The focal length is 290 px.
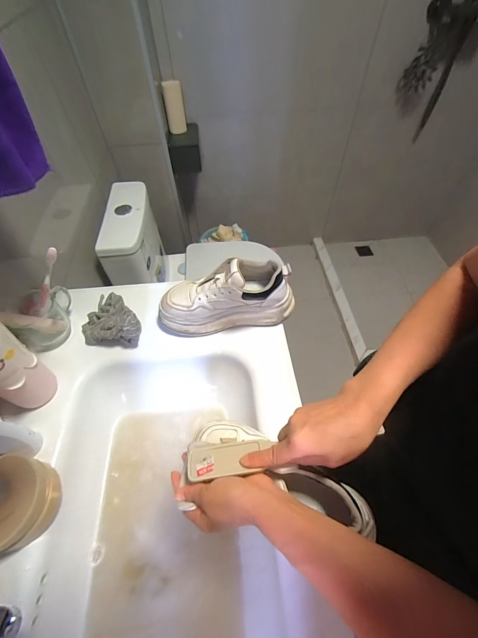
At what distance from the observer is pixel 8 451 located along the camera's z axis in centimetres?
39.3

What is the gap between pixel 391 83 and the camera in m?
1.532

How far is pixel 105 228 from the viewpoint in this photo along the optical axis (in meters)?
0.847

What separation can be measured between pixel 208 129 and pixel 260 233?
79.7 cm

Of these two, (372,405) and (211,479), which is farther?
(211,479)

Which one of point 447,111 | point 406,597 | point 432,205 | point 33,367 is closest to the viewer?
point 406,597

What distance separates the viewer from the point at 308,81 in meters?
1.164

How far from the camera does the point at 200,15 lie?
0.841 metres

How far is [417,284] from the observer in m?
1.590

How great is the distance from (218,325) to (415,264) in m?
1.578

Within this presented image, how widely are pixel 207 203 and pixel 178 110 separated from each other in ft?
1.584

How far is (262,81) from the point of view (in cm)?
107.9

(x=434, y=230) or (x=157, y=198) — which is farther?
(x=434, y=230)

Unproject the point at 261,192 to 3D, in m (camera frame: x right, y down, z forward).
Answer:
(0.128, -0.713, 1.626)

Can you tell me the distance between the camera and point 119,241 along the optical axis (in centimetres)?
83.0

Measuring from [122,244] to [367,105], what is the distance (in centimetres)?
126.3

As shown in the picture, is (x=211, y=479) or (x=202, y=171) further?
(x=202, y=171)

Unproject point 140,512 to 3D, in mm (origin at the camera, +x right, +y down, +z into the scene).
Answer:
(-166, 324, 483)

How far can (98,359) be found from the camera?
1.735 ft

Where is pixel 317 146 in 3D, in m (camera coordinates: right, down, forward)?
(0.405, -0.890, 1.491)

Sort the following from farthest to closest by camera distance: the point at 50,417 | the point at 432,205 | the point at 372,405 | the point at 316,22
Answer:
the point at 432,205 → the point at 316,22 → the point at 50,417 → the point at 372,405

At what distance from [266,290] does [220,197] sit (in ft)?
3.848

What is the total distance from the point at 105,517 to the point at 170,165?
1.194 m
